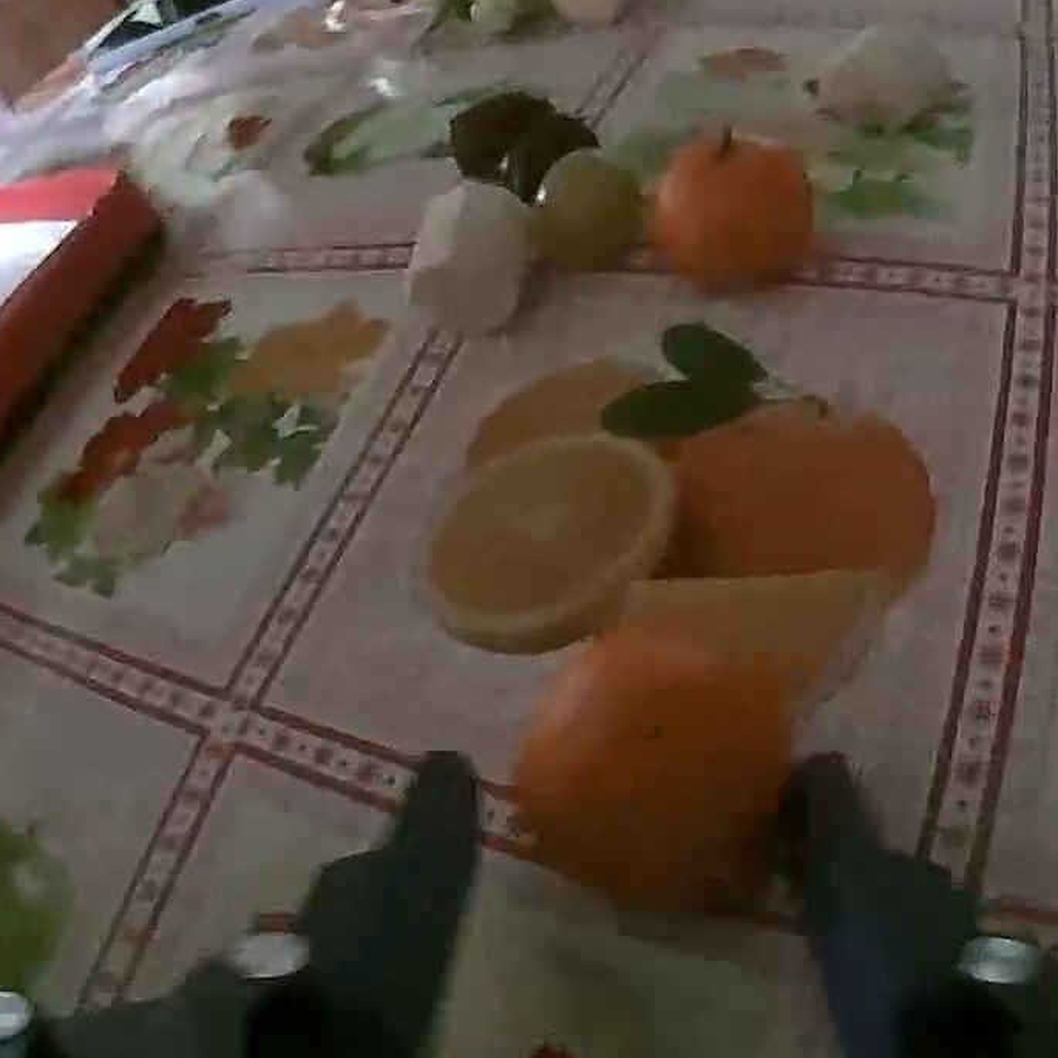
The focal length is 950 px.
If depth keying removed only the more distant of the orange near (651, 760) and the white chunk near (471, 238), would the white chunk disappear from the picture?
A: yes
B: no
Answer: A
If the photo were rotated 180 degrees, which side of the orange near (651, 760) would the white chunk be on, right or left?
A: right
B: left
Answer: A
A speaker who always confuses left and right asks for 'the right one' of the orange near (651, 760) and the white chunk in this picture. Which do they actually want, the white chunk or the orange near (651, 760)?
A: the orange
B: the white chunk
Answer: B
